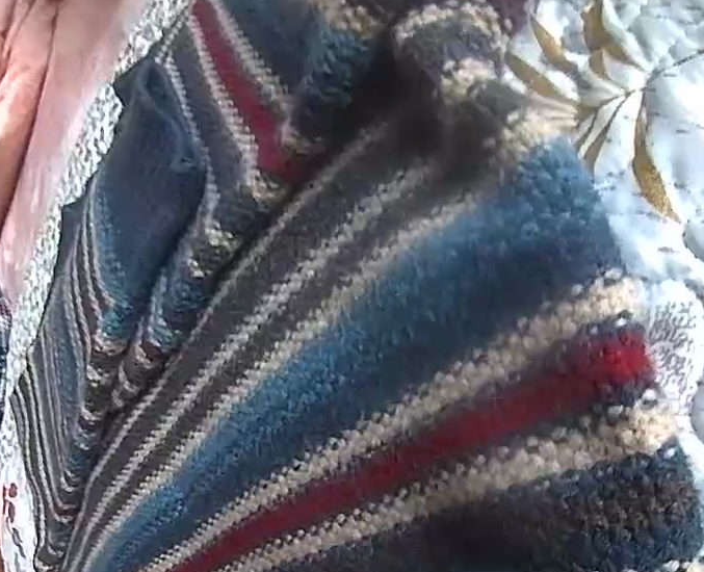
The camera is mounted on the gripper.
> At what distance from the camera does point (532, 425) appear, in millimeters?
118 mm
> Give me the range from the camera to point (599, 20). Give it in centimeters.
13.7 cm
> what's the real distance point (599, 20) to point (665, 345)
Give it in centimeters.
8.0 cm
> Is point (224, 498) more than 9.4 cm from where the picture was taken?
Yes
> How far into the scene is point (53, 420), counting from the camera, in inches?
17.2 in
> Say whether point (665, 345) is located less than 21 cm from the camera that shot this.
Yes
